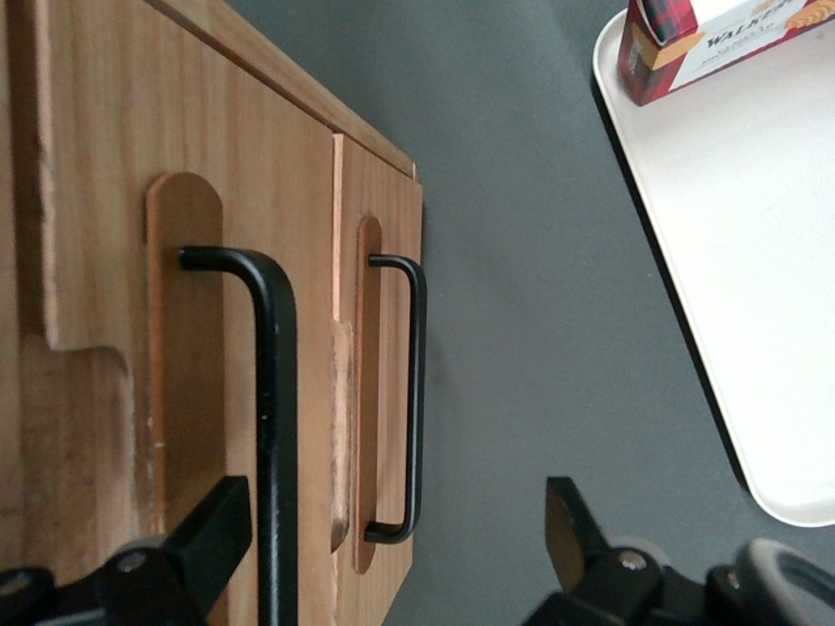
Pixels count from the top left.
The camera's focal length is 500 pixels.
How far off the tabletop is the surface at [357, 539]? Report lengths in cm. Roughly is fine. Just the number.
14

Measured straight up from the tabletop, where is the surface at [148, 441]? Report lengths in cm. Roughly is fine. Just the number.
29

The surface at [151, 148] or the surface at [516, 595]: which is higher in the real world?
surface at [151, 148]

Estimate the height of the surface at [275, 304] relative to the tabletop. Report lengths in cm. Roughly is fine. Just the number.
28

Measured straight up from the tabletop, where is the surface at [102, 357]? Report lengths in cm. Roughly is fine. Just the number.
30

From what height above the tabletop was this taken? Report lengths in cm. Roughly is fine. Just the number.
40

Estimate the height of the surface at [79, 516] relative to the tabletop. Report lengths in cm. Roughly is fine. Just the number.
31

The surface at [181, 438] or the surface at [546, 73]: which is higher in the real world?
surface at [181, 438]

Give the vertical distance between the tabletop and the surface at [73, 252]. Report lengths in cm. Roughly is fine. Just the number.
31

